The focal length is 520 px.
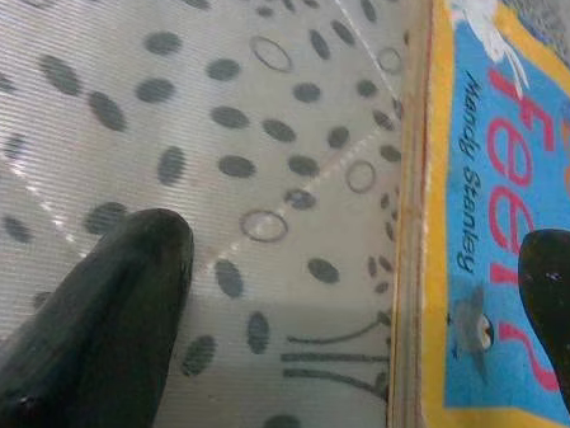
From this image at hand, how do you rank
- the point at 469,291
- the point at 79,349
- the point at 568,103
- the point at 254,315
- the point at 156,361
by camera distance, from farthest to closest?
the point at 568,103 → the point at 469,291 → the point at 254,315 → the point at 156,361 → the point at 79,349

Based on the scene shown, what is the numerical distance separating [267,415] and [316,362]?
0.051 ft

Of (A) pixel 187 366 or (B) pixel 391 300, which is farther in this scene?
(B) pixel 391 300

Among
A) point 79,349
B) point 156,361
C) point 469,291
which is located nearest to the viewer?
point 79,349

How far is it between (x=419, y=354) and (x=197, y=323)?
52 mm

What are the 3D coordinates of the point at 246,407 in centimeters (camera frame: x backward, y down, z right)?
(-10.1, 3.8, -0.7)

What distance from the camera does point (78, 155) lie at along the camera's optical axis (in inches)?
3.81

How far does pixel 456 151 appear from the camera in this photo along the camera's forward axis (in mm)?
143

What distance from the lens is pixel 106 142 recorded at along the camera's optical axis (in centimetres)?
10.0

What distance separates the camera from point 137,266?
0.08 metres

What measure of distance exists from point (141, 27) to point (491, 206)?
104 mm

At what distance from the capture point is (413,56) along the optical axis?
0.15 meters

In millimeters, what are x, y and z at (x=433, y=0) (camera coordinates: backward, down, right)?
(-158, -67, 47)

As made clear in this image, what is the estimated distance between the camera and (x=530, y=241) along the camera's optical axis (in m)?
0.10

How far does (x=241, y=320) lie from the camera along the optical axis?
0.10 meters

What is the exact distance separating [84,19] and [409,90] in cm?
8.7

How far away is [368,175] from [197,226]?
4.8 cm

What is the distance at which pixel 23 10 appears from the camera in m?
0.10

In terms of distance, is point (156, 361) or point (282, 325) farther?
point (282, 325)

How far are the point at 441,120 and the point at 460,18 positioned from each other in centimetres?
4.3

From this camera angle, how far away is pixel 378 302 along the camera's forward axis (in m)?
0.12

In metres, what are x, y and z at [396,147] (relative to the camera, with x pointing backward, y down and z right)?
(-0.140, -0.018, 0.031)

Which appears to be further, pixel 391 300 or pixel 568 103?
pixel 568 103
